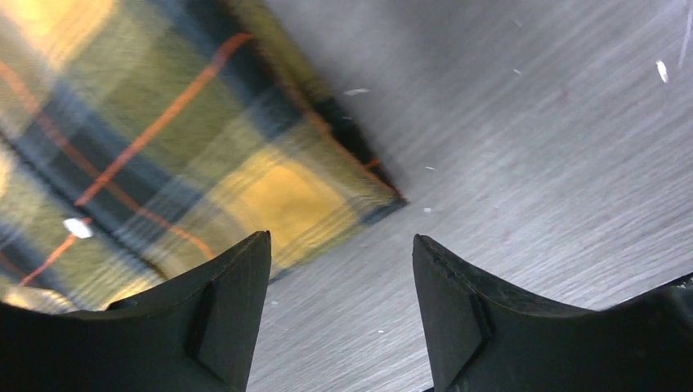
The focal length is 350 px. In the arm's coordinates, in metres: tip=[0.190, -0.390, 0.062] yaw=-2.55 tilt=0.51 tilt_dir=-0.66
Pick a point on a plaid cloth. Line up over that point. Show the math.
Plaid cloth: at (181, 139)
Going straight down, the gripper lands at: (350, 215)
Gap right in the picture ≈ -0.073 m
Gap up in the picture ≈ 0.038 m
Picture right, in the arm's axes = (cos(yaw), sin(yaw)) = (cos(-2.55), sin(-2.55)) = (-0.830, -0.558)
Picture up, in the arm's axes = (-sin(yaw), cos(yaw)) = (0.558, -0.830)
Move = gap right · picture right + gap up · picture up = -0.073 · (-0.830, -0.558) + 0.038 · (0.558, -0.830) = (0.082, 0.009) m
New position = tip + move = (0.190, -0.390) + (0.082, 0.009) = (0.272, -0.381) m
Distance to move = √(0.082² + 0.009²) = 0.082 m
Already lined up (within 0.02 m)? 0.082 ≥ 0.02, so no
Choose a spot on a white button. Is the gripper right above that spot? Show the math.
White button: at (75, 226)
Going straight down, the gripper lands at: (350, 215)
Gap right in the picture ≈ -0.140 m
Gap up in the picture ≈ -0.008 m
Picture right, in the arm's axes = (cos(yaw), sin(yaw)) = (cos(-2.55), sin(-2.55)) = (-0.830, -0.558)
Picture up, in the arm's axes = (-sin(yaw), cos(yaw)) = (0.558, -0.830)
Move = gap right · picture right + gap up · picture up = -0.140 · (-0.830, -0.558) + (-0.008) · (0.558, -0.830) = (0.112, 0.085) m
New position = tip + move = (0.190, -0.390) + (0.112, 0.085) = (0.302, -0.305) m
Distance to move = √(0.112² + 0.085²) = 0.141 m
Lined up (within 0.02 m)? 0.141 ≥ 0.02, so no
